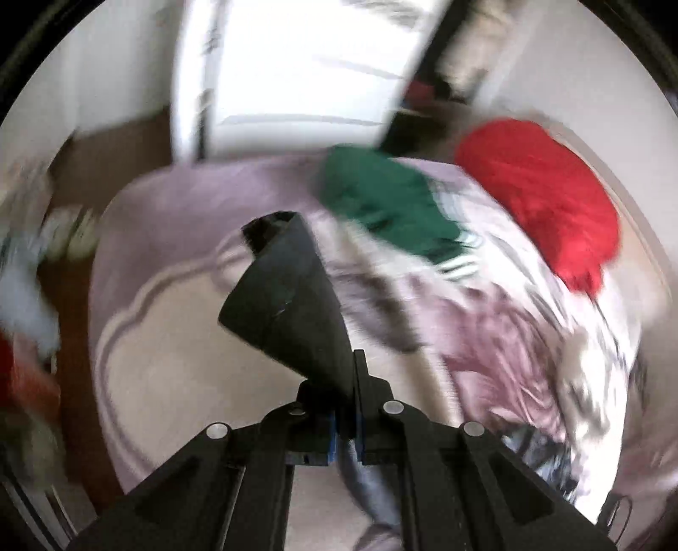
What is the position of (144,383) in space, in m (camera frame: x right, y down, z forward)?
(-0.209, 0.112, 0.203)

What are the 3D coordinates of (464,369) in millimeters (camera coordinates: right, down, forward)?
(186, 137, 335)

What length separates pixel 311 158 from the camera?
534mm

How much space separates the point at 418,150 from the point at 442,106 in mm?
385

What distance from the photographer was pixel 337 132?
106.5cm

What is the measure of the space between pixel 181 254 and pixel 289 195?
212 mm

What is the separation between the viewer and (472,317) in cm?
40.5

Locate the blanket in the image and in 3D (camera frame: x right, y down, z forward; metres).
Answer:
(169, 339), at (-0.190, 0.070, 0.240)

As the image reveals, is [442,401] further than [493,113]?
No

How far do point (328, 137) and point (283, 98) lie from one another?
312 mm

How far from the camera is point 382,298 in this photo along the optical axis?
14.16 inches

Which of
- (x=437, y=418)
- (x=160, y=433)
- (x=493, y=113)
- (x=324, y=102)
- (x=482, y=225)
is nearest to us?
(x=160, y=433)

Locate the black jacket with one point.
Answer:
(293, 306)

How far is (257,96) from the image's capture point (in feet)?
2.481

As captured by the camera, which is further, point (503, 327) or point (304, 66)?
point (304, 66)

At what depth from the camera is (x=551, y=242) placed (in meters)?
0.658

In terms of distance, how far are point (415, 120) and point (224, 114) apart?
45.22 inches

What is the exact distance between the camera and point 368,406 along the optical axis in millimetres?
70

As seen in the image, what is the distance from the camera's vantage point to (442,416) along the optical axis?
10.48 inches

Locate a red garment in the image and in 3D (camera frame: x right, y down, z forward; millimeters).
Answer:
[547,199], at (737, -281, 676)
